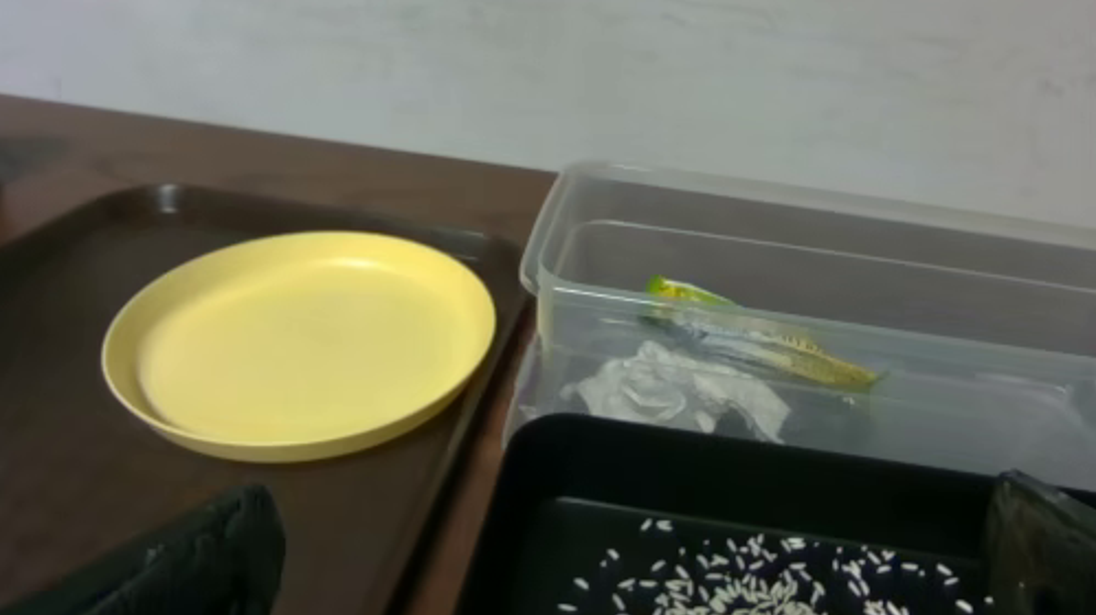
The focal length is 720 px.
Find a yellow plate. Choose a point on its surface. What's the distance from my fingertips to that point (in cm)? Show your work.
Where the fingertips would meet: at (616, 542), depth ~ 9.5 cm
Yellow plate: at (299, 345), depth ~ 37.6 cm
Forward = object depth - fingertip depth = 37.6 - 9.5 = 28.1 cm
Right of the fingertips ~ -16.8 cm
Down from the fingertips ~ 0.0 cm
Total distance = sqrt(forward**2 + right**2 + down**2) = sqrt(28.1**2 + (-16.8)**2 + 0.0**2) = 32.7 cm
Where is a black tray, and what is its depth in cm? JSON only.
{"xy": [56, 479], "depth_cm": 29.0}
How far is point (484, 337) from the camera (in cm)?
38.3
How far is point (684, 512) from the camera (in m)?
0.309
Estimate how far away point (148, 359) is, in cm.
34.6
